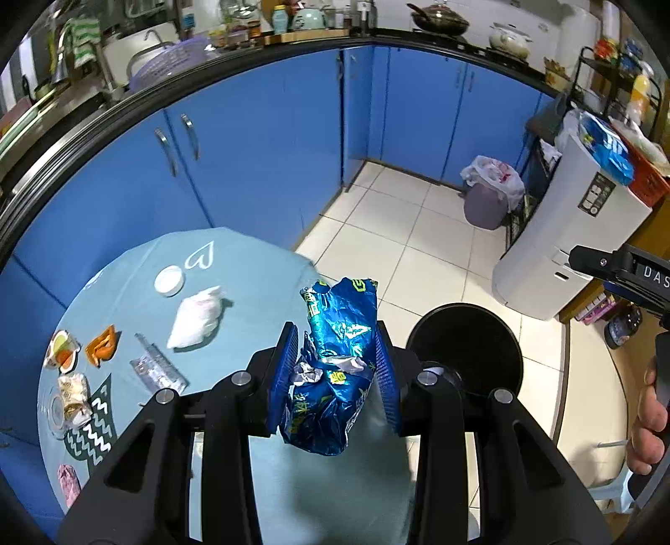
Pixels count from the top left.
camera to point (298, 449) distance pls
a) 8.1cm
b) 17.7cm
b)
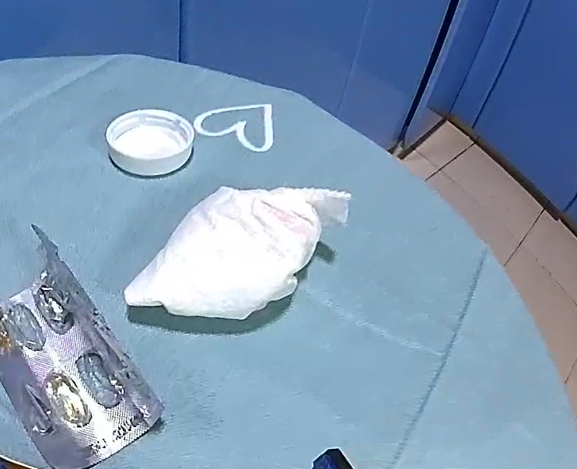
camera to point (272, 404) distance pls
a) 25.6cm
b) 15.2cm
b)
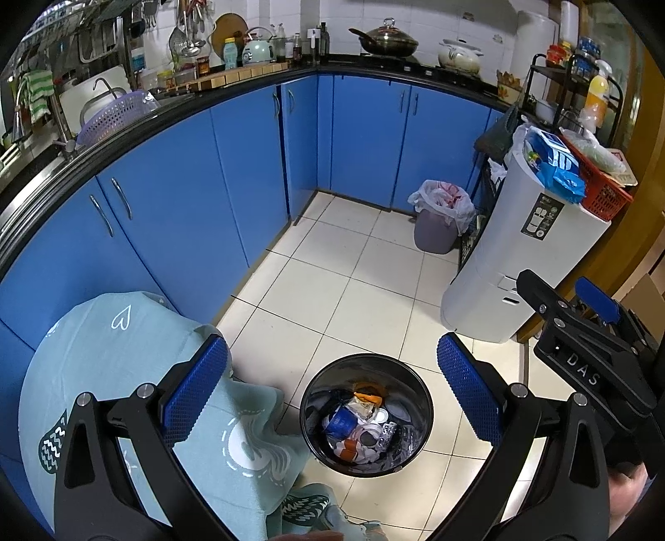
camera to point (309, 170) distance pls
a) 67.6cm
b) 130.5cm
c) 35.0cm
b)
